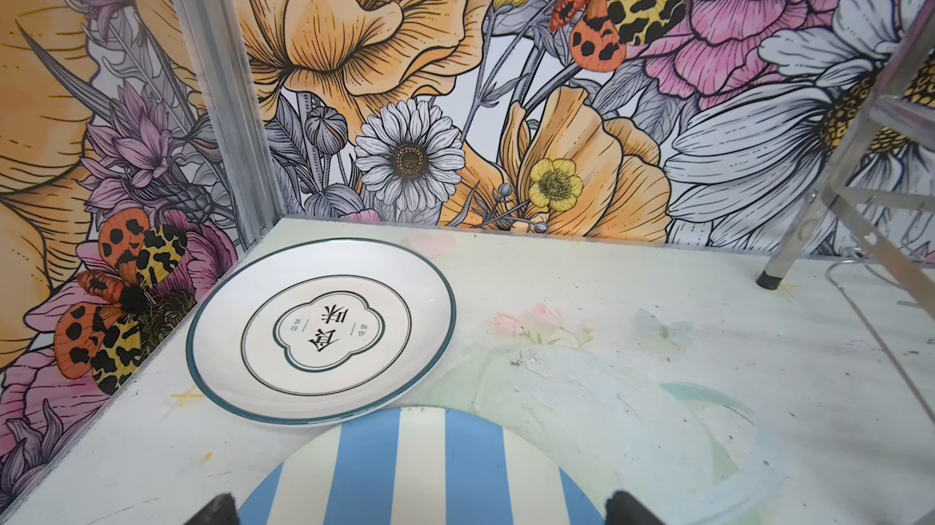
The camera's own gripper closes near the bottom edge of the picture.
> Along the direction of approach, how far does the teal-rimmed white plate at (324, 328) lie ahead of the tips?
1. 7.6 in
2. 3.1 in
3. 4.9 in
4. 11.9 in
1
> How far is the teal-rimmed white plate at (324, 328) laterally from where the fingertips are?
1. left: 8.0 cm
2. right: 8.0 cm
1
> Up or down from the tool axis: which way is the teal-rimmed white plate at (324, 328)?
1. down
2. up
1
